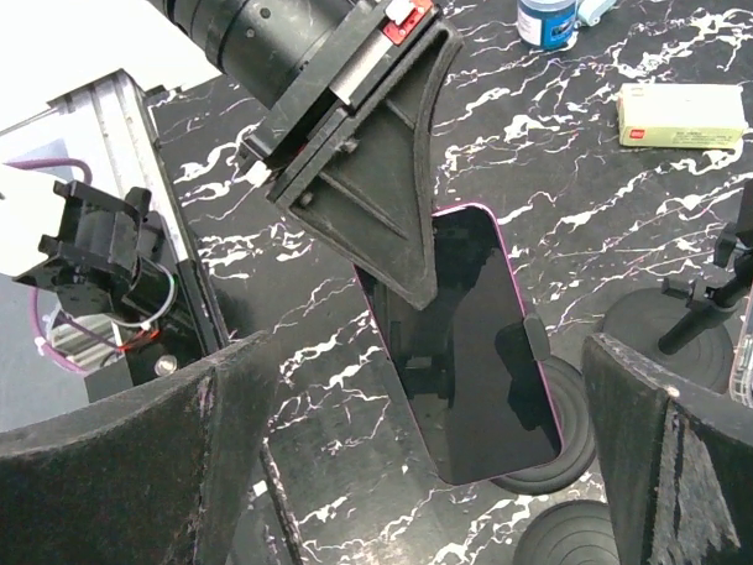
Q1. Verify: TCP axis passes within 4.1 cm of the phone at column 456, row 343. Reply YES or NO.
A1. NO

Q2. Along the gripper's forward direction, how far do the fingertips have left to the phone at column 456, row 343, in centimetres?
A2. I'd say 6.4 cm.

